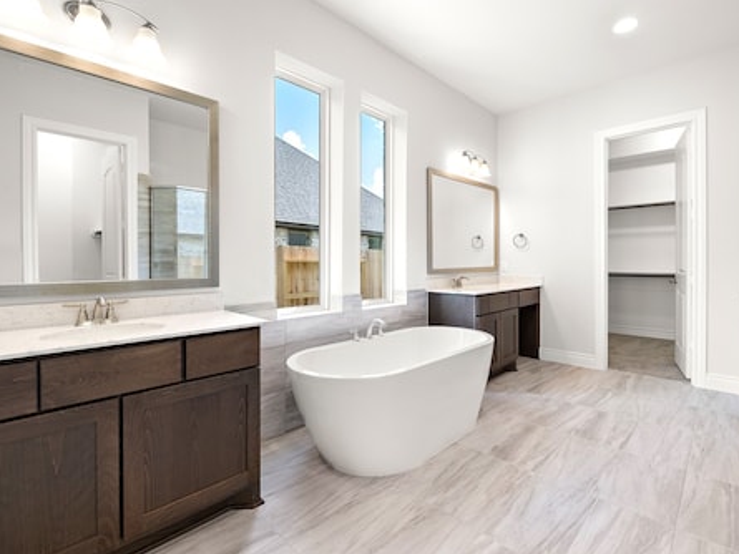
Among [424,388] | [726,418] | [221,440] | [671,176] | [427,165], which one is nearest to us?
[221,440]

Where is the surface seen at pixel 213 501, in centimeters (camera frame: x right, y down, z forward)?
(-64, 93, 166)

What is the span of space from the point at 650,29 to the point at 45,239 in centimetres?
405

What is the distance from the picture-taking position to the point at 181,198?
206 centimetres

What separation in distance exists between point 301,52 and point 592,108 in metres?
2.98

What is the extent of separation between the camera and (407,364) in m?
2.97

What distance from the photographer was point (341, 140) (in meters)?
2.84

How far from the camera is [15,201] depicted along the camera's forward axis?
5.39 feet

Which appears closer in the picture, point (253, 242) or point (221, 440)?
point (221, 440)

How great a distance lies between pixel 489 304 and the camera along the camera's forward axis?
11.1 feet

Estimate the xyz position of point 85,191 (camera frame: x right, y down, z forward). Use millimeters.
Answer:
(-1291, -395, 1809)

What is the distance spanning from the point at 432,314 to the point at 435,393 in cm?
147

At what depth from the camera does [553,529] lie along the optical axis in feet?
5.24

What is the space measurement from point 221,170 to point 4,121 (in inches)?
34.7

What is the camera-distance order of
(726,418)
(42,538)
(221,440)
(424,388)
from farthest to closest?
(726,418), (424,388), (221,440), (42,538)

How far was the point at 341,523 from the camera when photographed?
168 centimetres

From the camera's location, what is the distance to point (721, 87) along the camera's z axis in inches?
120

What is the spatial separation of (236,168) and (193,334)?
1108mm

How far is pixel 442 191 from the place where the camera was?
3.72 meters

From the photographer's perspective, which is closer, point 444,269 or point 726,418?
point 726,418

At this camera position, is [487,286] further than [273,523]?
Yes

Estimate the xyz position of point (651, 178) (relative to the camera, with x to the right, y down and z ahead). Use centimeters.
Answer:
(374, -131, 489)

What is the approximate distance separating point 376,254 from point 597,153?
2481 mm
